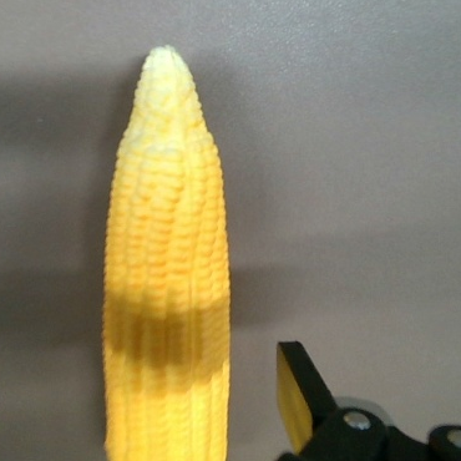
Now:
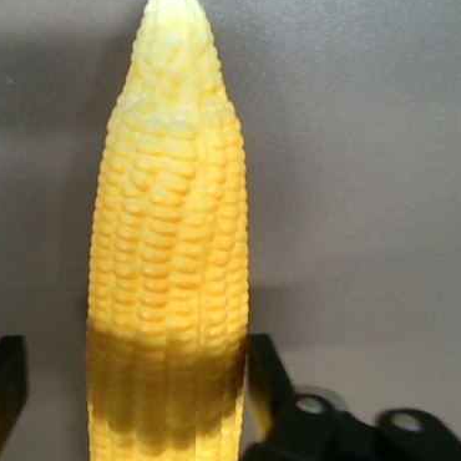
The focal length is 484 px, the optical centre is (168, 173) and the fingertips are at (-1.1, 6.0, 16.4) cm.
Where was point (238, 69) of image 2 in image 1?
[216, 106]
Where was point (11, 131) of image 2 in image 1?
[40, 157]
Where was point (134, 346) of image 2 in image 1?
[141, 319]
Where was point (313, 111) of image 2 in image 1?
[277, 137]
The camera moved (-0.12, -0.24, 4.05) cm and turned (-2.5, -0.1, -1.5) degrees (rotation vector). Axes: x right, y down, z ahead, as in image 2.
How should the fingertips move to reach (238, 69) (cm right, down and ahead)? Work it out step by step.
In image 1: (216, 106)
Lens distortion: small
With the camera's turn undone = (216, 106) rotated by (2.5, 0.1, 1.5) degrees = (219, 86)
Parallax in x = 219 - 238 = -19 px
Pixels from centre = 219 - 168 = 51 px
Depth = (focal length × move right - pixels from centre × move ahead) / parallax = (484 × (-0.12) - 51 × 4.05) / (-19) = (-58.08 - 206.55) / (-19) = -264.63 / (-19) = 13.9 cm
Right of the camera = (x - centre x) × depth / focal length = (238 - 168) × 13.9 / 484 = 2.0 cm
Down from the camera = (y - centre y) × depth / focal length = (69 - 173) × 13.9 / 484 = -3.0 cm
From the fingertips = (right, down, depth) - fingertips = (2.0, -3.0, 13.9) - (-1.1, 6.0, 16.4) = (3.1, -9.0, -2.5) cm
Would closing now pinch that exact spot? no
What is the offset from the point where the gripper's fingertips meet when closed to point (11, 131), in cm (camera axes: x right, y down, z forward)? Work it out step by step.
In image 1: (40, 157)
Lens distortion: small
With the camera's turn undone = (40, 157) rotated by (2.5, 0.1, 1.5) degrees = (41, 132)
Parallax in x = 41 - 11 = 30 px
Pixels from centre = 41 - 168 = -127 px
Depth = (focal length × move right - pixels from centre × move ahead) / parallax = (484 × (-0.12) - (-127) × 4.05) / 30 = (-58.08 - (-514.35)) / 30 = 456.27 / 30 = 15.2 cm
Right of the camera = (x - centre x) × depth / focal length = (11 - 168) × 15.2 / 484 = -4.9 cm
Down from the camera = (y - centre y) × depth / focal length = (131 - 173) × 15.2 / 484 = -1.3 cm
From the fingertips = (right, down, depth) - fingertips = (-4.9, -1.3, 15.2) - (-1.1, 6.0, 16.4) = (-3.8, -7.3, -1.2) cm
Would closing now pinch that exact spot? no
